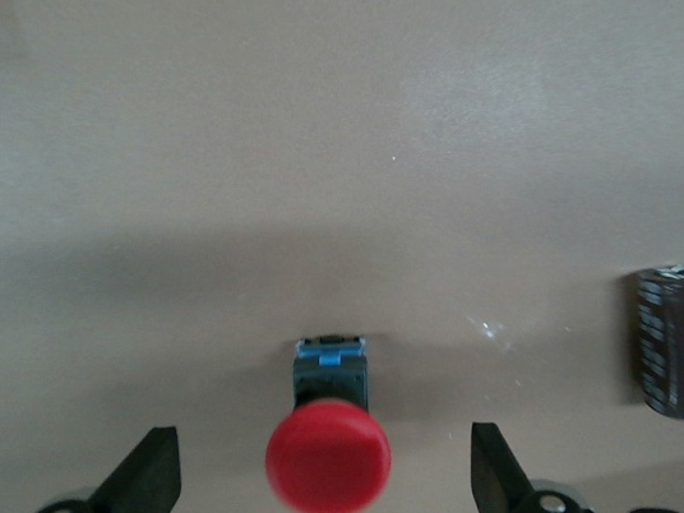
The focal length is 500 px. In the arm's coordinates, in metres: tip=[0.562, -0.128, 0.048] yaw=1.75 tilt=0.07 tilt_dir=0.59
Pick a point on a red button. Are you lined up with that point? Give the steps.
Red button: at (327, 458)
Where the gripper would land: (327, 436)
Error right in the picture: about 0.000 m
Error up in the picture: about 0.001 m
Picture right, in the arm's axes = (cos(yaw), sin(yaw)) = (cos(1.75), sin(1.75)) = (-0.178, 0.984)
Picture up, in the arm's axes = (-sin(yaw), cos(yaw)) = (-0.984, -0.178)
Move = error right * picture right + error up * picture up = 0.000 * (-0.178, 0.984) + 0.001 * (-0.984, -0.178) = (-0.001, 0.000) m
Target = tip + move = (0.562, -0.128) + (-0.001, 0.000) = (0.561, -0.128) m
Length of the move = sqrt((-0.001)^2 + 0.000^2) = 0.001 m
Lined up (within 0.02 m)? 0.001 < 0.02, so yes
